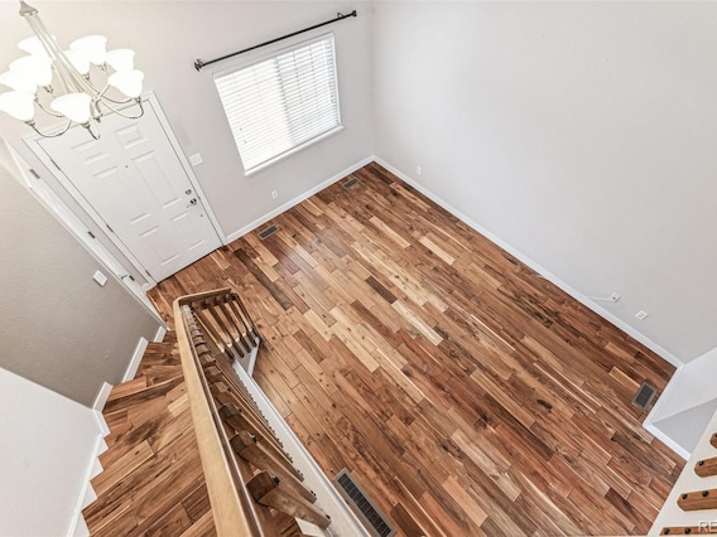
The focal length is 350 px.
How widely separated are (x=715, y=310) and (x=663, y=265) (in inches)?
19.8

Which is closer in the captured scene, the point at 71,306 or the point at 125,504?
the point at 125,504

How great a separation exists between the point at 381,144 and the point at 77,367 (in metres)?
4.20

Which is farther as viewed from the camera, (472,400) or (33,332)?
(472,400)

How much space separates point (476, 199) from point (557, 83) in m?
1.53

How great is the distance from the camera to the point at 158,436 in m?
2.10

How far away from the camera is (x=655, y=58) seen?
2.29m

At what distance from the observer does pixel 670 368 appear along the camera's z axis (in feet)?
10.5

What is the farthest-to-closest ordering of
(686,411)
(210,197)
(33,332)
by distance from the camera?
(210,197)
(686,411)
(33,332)

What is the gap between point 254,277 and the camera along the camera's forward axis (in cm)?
417

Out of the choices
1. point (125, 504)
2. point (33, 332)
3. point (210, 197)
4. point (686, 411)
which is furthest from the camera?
point (210, 197)

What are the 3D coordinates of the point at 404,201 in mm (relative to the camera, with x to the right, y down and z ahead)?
(644, -921, 4793)

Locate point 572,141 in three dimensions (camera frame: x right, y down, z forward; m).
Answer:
(1.88, -1.11, 2.99)

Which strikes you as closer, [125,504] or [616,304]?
[125,504]

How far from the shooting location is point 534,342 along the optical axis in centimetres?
346

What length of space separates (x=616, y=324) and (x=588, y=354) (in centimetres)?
50

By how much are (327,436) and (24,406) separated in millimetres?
1971

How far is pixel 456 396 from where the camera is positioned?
318 cm

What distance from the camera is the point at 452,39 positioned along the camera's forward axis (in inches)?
133

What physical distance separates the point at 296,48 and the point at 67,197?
2540 mm

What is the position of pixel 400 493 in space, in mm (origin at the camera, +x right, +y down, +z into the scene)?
(338, 1757, 2735)

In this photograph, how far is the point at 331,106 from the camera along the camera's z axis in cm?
449

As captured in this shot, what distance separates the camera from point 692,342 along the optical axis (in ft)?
9.82
